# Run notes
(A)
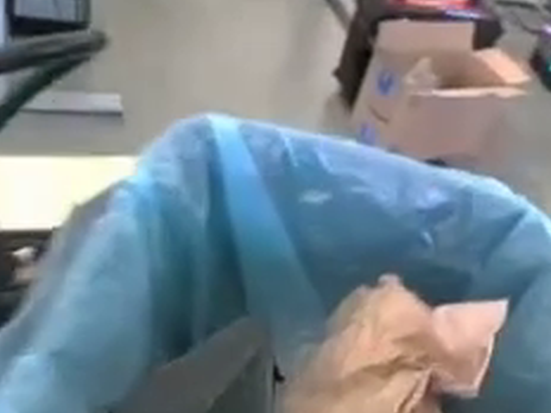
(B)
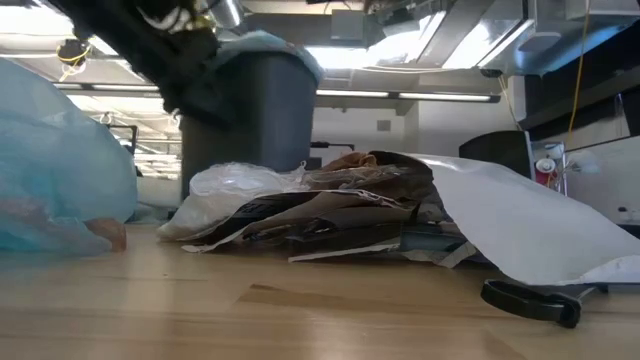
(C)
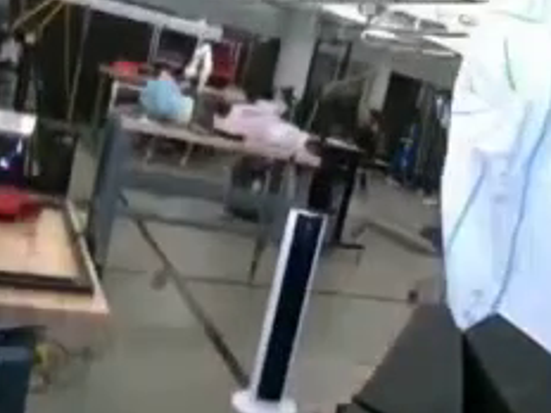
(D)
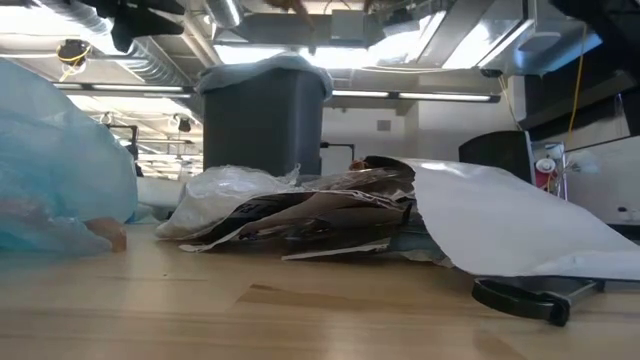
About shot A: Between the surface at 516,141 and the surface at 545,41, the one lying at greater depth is the surface at 545,41.
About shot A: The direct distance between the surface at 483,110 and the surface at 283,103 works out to 67 centimeters.
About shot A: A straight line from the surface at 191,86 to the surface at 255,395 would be 253 centimeters long.
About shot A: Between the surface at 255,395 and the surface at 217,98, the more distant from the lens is the surface at 217,98.
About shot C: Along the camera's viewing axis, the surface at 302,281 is 337 centimeters out.
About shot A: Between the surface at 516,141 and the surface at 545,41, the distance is 74 centimeters.
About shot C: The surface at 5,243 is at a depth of 221 centimeters.
